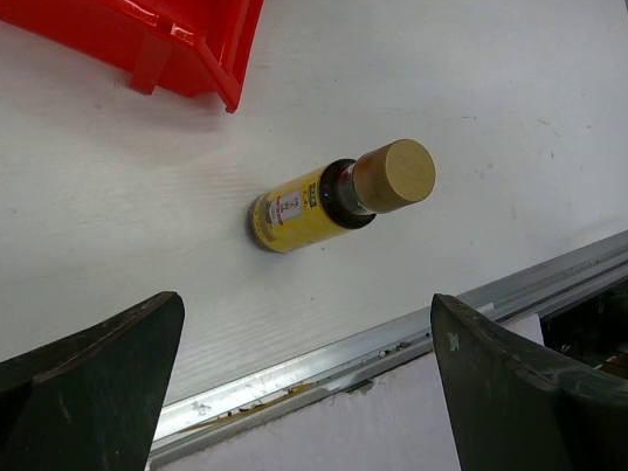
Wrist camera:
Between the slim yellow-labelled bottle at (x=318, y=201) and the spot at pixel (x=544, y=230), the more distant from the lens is the spot at pixel (x=544, y=230).
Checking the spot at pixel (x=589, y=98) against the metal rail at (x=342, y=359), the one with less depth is the metal rail at (x=342, y=359).
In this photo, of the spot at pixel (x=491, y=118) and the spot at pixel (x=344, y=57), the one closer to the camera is the spot at pixel (x=344, y=57).
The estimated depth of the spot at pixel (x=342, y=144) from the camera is 365 mm.
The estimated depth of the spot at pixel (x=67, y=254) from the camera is 267 mm.
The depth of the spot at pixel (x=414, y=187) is 196 mm.
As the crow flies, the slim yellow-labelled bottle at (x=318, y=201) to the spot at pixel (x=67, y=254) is 152 mm.
